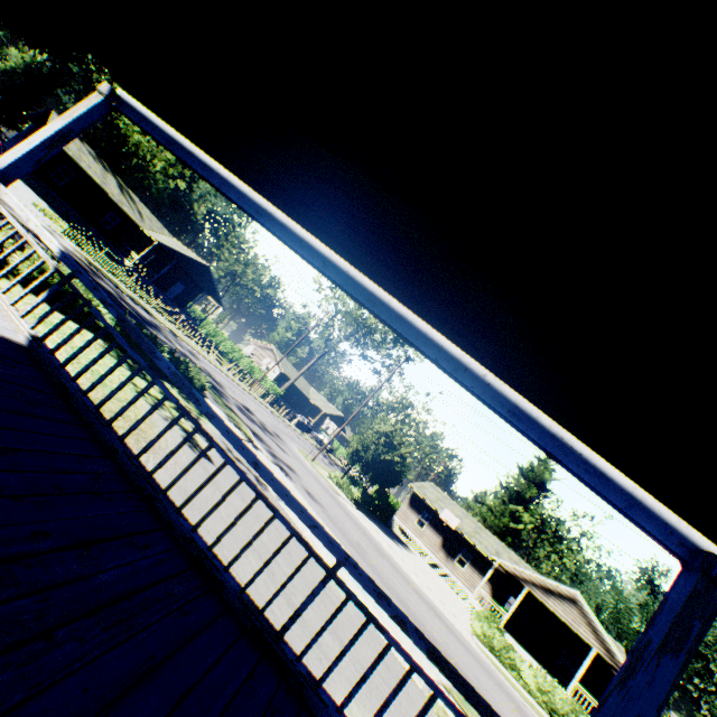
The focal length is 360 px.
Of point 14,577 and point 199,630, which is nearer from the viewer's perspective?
point 14,577

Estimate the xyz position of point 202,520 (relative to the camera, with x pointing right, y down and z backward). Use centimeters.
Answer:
(-161, 167, -369)

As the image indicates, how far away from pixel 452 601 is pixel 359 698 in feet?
82.4

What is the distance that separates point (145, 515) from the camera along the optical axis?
3.51m

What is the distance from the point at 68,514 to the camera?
2750 millimetres

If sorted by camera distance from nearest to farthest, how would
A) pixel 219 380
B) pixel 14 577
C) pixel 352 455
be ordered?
1. pixel 14 577
2. pixel 219 380
3. pixel 352 455

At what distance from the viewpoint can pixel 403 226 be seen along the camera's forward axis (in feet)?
10.2

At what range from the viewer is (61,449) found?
3.32 meters

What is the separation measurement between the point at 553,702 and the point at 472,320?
963 inches

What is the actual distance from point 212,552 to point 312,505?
12142mm

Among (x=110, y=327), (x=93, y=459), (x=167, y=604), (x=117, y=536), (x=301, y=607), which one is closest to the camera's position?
(x=167, y=604)

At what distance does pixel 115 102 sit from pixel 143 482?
6185 millimetres

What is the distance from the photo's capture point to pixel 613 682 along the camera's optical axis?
123 inches

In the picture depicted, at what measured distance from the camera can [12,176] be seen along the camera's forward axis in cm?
558

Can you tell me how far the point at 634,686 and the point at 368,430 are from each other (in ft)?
85.0

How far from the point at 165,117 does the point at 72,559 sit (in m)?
5.97

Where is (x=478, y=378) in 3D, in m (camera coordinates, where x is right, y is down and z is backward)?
(1.35, 0.22, -4.01)

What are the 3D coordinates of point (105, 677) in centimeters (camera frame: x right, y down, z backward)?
(-140, 177, -199)

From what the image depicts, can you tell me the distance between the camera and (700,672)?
37.8 meters

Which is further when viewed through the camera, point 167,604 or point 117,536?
point 117,536

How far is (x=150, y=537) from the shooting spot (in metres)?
3.30

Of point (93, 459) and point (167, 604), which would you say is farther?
point (93, 459)

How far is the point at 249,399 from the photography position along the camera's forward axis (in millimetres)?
30562
